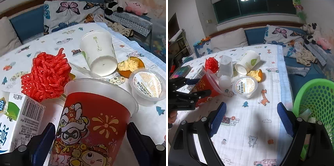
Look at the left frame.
the paper cup at (100, 51), width
Use m. Leave out the unit.
0.059

Please determine how far apart the peel at (132, 65) and the tall cup at (90, 136) are. Use m. Leave out the unit.
0.178

What's the depth of the carton at (11, 122) in this frame in m? Leave out the unit.
0.109

